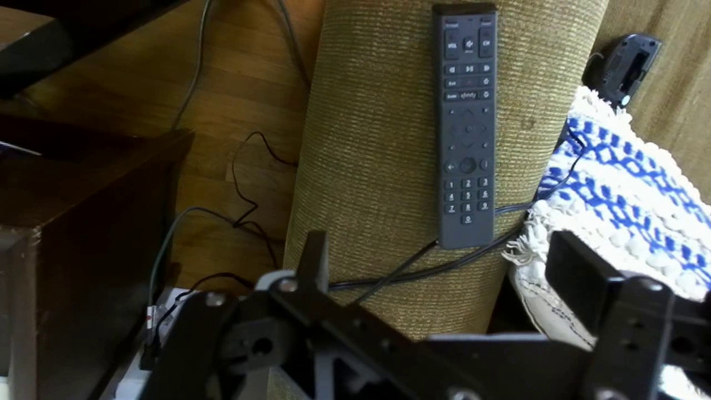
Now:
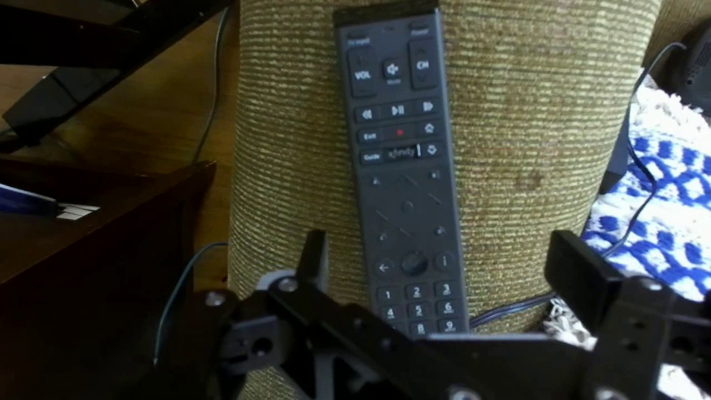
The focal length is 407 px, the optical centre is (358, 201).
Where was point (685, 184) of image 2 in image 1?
[600, 152]
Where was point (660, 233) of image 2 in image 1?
[586, 178]
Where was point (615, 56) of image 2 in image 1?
[578, 52]
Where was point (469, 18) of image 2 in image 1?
[508, 18]
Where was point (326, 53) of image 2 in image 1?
[419, 31]
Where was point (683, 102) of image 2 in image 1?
[599, 96]
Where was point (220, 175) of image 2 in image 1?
[197, 143]
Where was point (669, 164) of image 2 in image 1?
[590, 137]
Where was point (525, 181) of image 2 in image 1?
[526, 123]
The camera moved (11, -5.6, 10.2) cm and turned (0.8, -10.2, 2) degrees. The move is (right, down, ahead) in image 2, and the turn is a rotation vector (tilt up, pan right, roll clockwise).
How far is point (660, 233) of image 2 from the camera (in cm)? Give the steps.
Same point in image 1: (586, 178)
Lens distortion: small
Without the rotation = (586, 178) rotated by (-0.8, 10.2, -2) degrees = (692, 171)
Parallax in y = 171 − 233 = -62 px
Pixels from centre = 171 − 201 = -30 px
Depth = (focal length × move down − pixels from centre × move ahead) ÷ parallax = (407 × (-5.6) − (-30) × 10.2) ÷ (-62) = (-2279.2 − (-306)) ÷ (-62) = -1973.2 ÷ (-62) = 31.8 cm
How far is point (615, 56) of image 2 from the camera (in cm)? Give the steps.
Same point in image 1: (578, 52)
Lens distortion: small
Without the rotation = (578, 52) rotated by (-0.8, 10.2, -2) degrees = (675, 31)
Parallax in x = 675 − 615 = 60 px
Pixels from centre = 675 − 358 = 317 px
Depth = (focal length × move right − pixels from centre × move ahead) ÷ parallax = (407 × 11 − 317 × 10.2) ÷ 60 = (4477 − 3233.4) ÷ 60 = 1243.6 ÷ 60 = 20.7 cm
